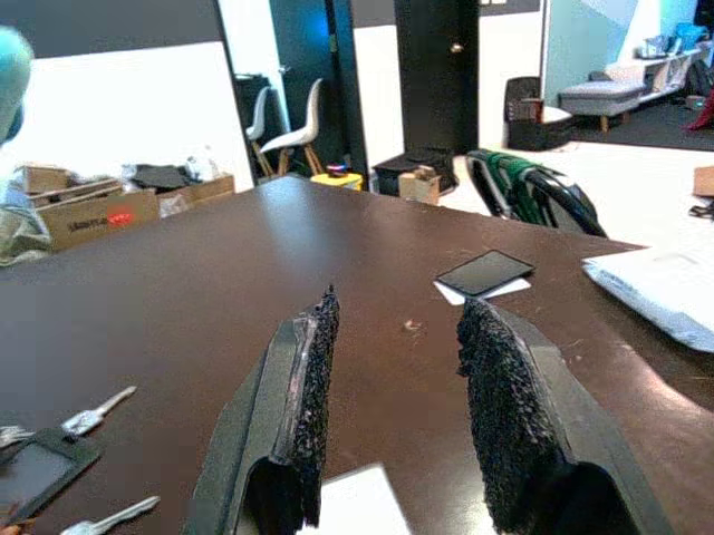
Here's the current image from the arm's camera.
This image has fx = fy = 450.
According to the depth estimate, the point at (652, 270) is 15 inches from the camera.
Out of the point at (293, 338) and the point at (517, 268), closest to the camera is the point at (293, 338).
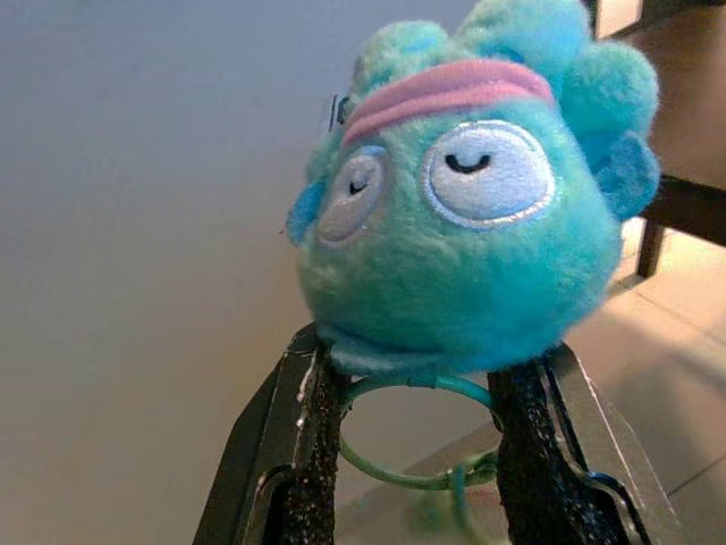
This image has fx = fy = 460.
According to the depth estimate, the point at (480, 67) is 4 inches from the camera.
